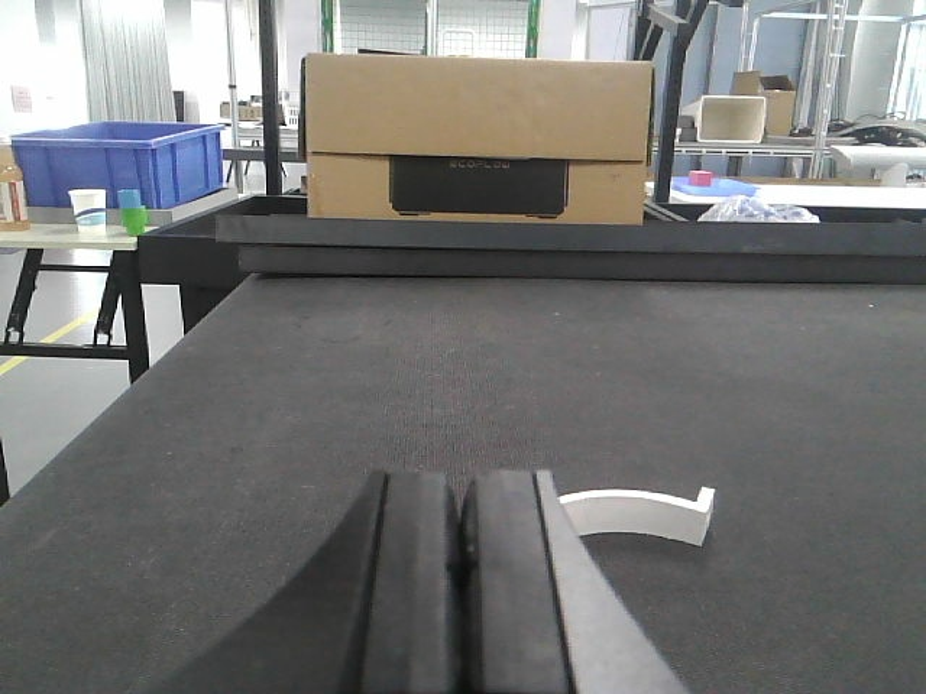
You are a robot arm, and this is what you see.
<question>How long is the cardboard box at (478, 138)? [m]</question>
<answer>Somewhere around 0.457 metres.</answer>
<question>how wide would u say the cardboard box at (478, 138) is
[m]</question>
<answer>About 0.206 metres.</answer>
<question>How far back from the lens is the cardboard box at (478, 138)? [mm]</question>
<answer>938 millimetres, roughly.</answer>
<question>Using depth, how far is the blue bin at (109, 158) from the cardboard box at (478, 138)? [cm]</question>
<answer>Straight line: 86.9 centimetres.</answer>
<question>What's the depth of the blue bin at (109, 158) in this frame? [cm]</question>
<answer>It's 143.3 centimetres away.</answer>
